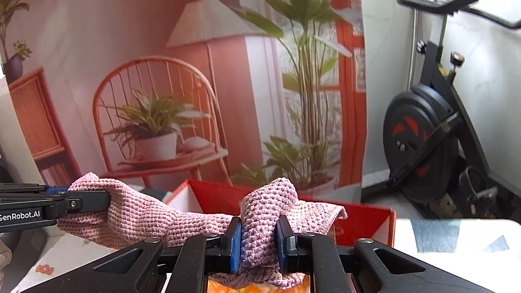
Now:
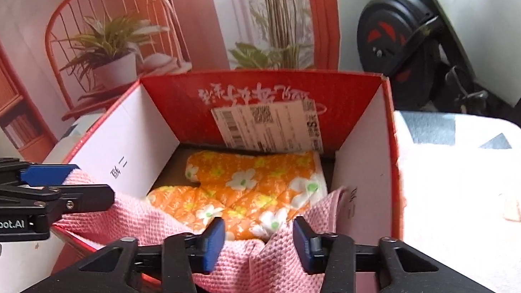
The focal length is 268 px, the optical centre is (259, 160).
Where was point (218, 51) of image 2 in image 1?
[253, 144]
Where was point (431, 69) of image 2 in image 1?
[449, 163]
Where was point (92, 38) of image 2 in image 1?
[137, 112]
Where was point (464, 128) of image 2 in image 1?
[467, 233]
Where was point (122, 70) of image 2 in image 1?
[163, 146]
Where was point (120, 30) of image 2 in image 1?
[165, 110]
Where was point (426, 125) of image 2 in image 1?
[432, 233]
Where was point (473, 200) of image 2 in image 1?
out of view
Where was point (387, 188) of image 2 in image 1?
out of view
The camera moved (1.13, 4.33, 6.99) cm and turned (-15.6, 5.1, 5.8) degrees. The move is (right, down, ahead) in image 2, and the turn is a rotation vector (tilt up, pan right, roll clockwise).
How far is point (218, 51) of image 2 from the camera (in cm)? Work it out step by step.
Same point in image 1: (253, 144)
Lens distortion: too large to triangulate
Estimated depth: about 74.9 cm
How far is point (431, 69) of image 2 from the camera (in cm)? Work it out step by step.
Same point in image 1: (449, 163)
Lens distortion: too large to triangulate
Estimated depth: about 73.8 cm
